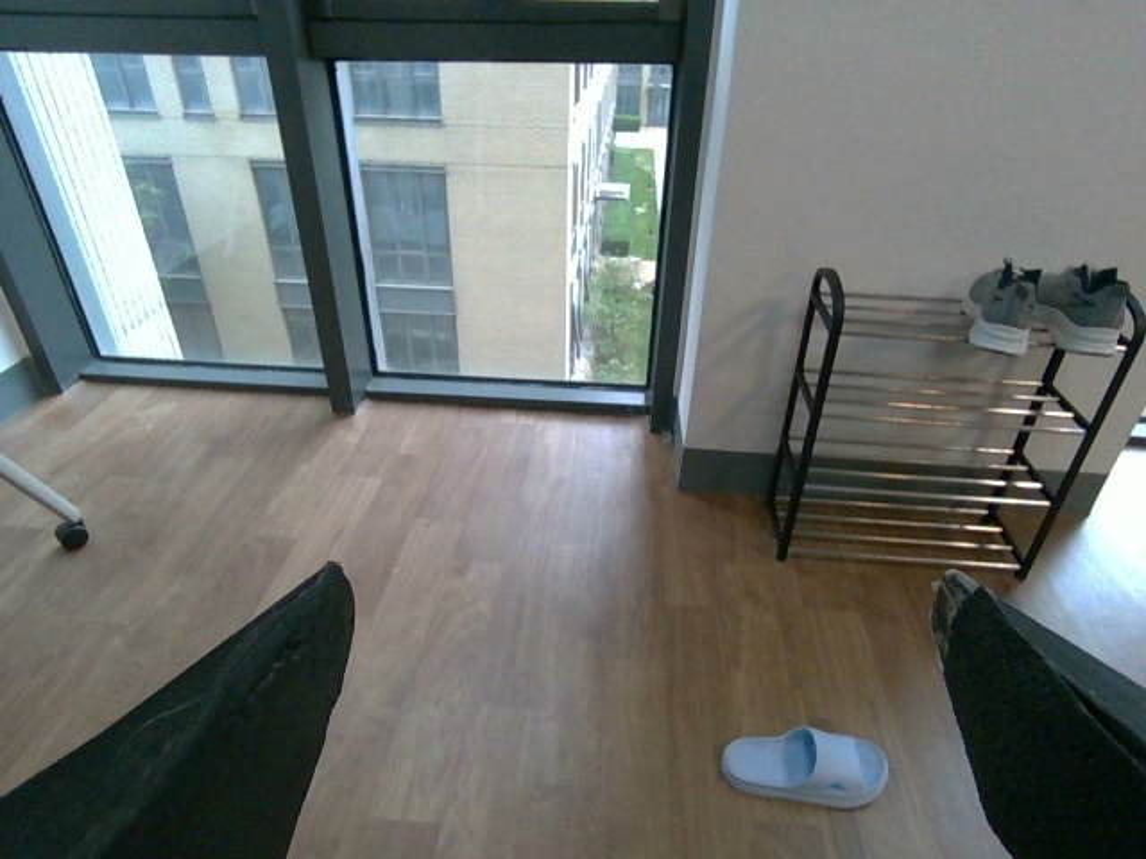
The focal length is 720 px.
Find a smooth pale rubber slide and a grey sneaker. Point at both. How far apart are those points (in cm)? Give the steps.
Smooth pale rubber slide: at (810, 765), depth ≈ 90.5 cm
Grey sneaker: at (1080, 303), depth ≈ 101.4 cm
Difference in the image plane ≈ 74.4 cm
Depth difference = 101.4 - 90.5 = 10.9 cm
Straight-line distance = sqrt(difference in the image plane^2 + depth difference^2) = sqrt(74.4^2 + 10.9^2) = 75.2 cm
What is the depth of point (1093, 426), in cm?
118.5
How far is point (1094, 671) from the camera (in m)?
0.08
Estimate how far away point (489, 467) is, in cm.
149.3
